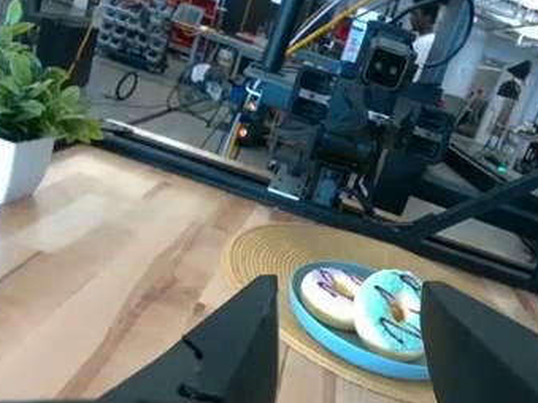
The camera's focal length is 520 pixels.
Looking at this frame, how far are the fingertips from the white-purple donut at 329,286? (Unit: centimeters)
About 33.8 cm.
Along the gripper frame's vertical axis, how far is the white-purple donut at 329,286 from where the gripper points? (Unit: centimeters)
15.8 cm down.
